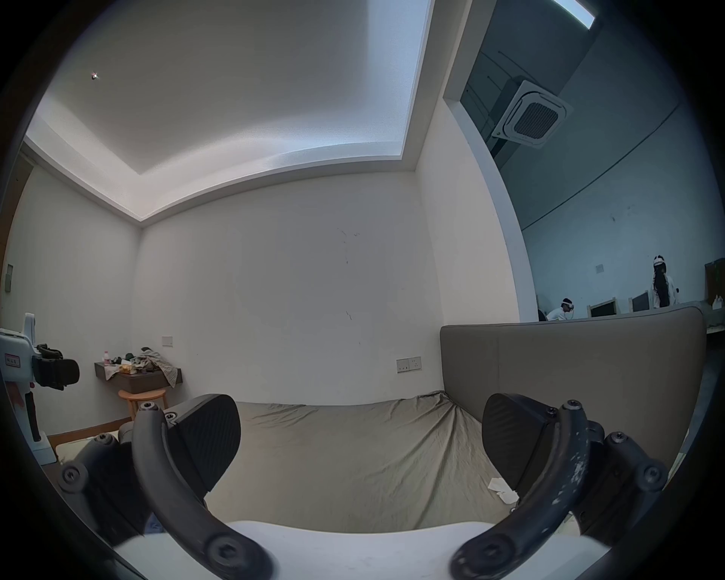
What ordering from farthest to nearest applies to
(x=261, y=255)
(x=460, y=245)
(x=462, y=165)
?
(x=261, y=255), (x=460, y=245), (x=462, y=165)

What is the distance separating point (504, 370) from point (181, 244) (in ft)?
8.834

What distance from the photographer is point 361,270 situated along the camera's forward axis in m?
1.574

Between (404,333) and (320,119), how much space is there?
1963 mm

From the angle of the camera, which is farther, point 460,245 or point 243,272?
point 243,272

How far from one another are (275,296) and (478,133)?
1730 millimetres

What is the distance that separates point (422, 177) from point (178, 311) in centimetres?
250.1

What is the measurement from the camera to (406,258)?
5.201 feet

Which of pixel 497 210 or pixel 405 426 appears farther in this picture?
pixel 405 426

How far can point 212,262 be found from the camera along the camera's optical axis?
5.256ft

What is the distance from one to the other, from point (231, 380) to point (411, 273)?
1671 millimetres

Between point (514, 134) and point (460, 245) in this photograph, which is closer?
point (460, 245)

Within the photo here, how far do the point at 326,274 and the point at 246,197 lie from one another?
44.46 inches

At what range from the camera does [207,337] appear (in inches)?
58.77

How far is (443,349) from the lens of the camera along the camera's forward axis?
4.468 ft

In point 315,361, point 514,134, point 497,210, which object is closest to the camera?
point 497,210

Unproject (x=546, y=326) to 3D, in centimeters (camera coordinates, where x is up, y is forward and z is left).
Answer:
(-10.5, 47.7, -54.5)

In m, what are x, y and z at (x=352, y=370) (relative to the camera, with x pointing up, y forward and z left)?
(-0.566, 1.454, 0.069)

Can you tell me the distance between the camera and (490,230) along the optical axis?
824mm

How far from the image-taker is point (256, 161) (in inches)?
65.67

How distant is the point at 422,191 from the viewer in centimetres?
165.2

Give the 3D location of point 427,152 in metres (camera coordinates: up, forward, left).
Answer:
(1.042, 1.361, -0.492)

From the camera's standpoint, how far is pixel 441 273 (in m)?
1.483
